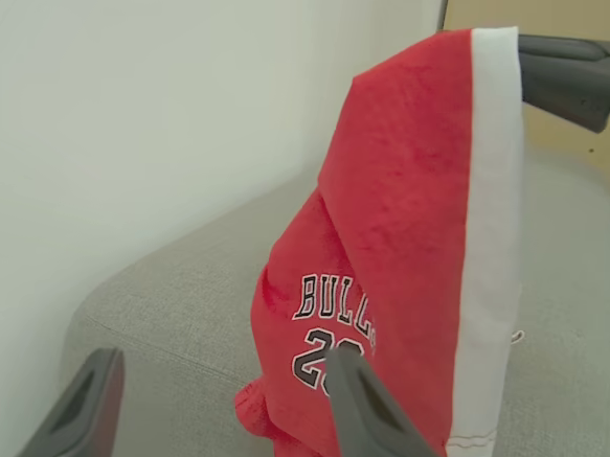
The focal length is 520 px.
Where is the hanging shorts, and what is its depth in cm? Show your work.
Position in the image: (392, 244)
Edges: (266, 262), (517, 303)
Apparent size = √((517 - 266)² + (303 - 262)²) = 254 px
True size ≈ 12.5 cm
Depth = focal length × true size / apparent size = 520 × 12.5 / 254 = 25.6 cm
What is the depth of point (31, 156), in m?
0.57
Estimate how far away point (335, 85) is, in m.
1.13
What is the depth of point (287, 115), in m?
1.00
